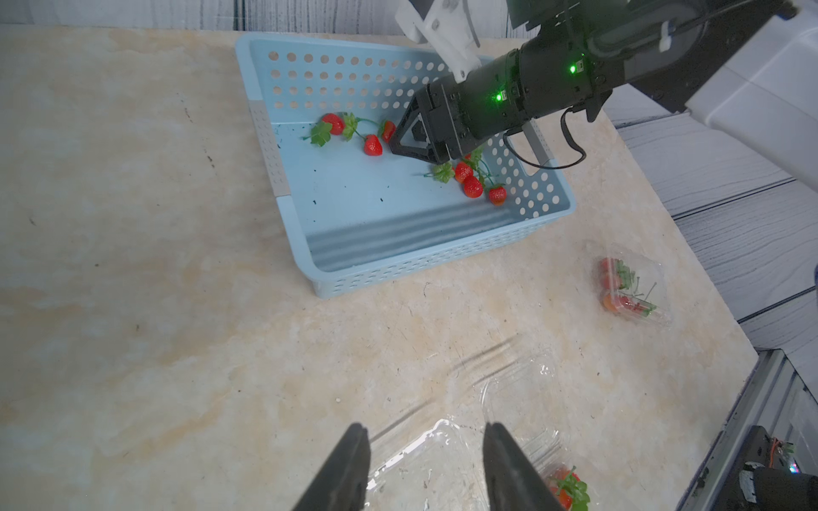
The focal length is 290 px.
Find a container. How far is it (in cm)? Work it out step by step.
Location: (629, 274)
Endpoints: (624, 247), (638, 321)
Apparent span = sqrt((638 - 624)**2 + (321 - 247)**2) = 75 px
True span ~ 10.2 cm
Distance from the camera = focal length * true span / apparent span = 290 * 10.2 / 75 = 39.4 cm
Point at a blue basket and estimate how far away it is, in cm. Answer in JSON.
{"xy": [376, 222], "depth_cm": 30.9}
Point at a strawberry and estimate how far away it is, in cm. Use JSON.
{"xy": [373, 150], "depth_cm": 33.1}
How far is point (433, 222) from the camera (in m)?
0.336
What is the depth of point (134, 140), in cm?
25.4
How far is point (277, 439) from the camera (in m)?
0.222
